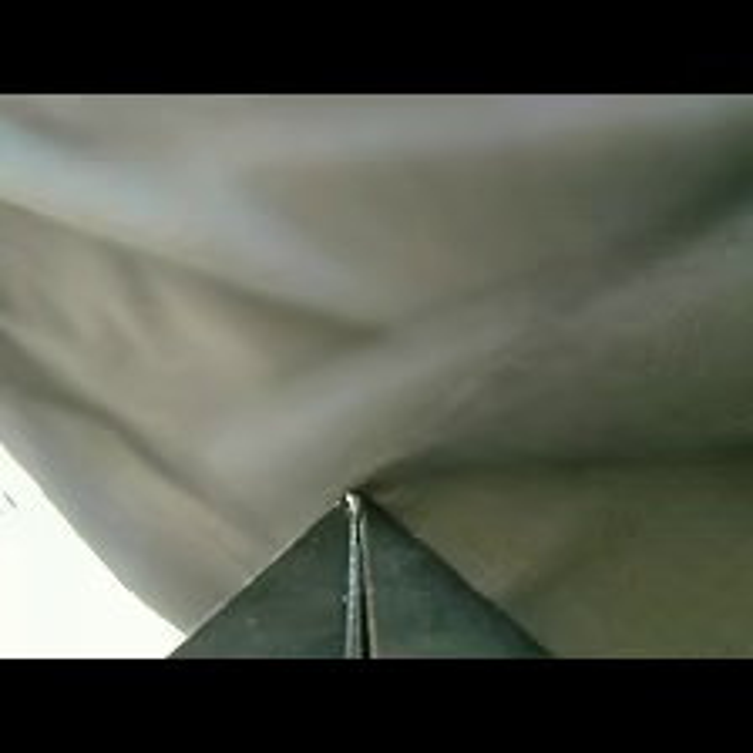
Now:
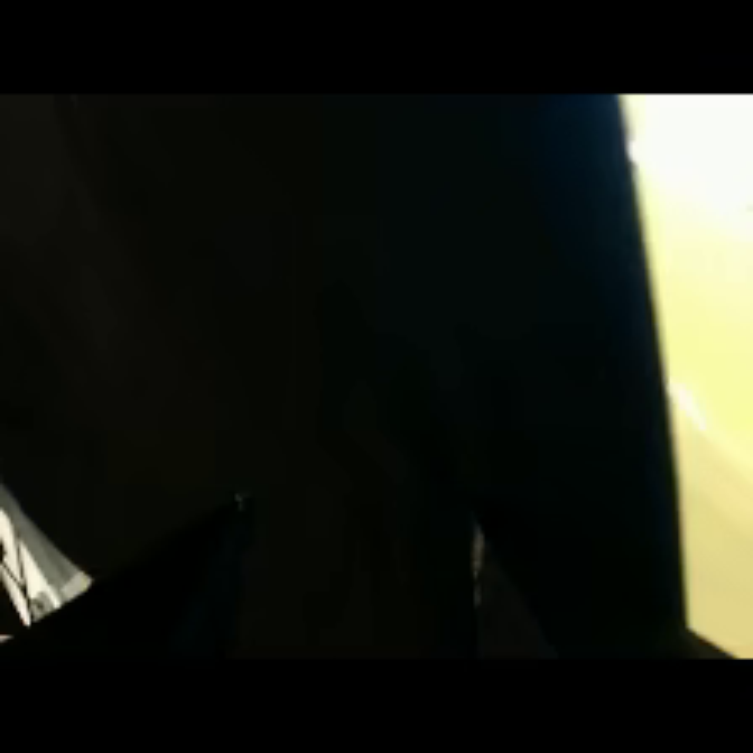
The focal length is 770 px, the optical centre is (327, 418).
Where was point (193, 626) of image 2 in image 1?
on the gripper
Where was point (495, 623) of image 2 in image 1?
on the gripper
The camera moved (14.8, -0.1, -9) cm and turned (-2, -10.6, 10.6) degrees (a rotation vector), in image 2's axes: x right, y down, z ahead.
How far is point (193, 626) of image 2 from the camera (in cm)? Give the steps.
Match in image 1: it moves with the camera, so can't triangulate
Depth by eye ≈ 12.5 cm
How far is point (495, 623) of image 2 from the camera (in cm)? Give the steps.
Match in image 1: it moves with the camera, so can't triangulate
Depth by eye ≈ 14.2 cm
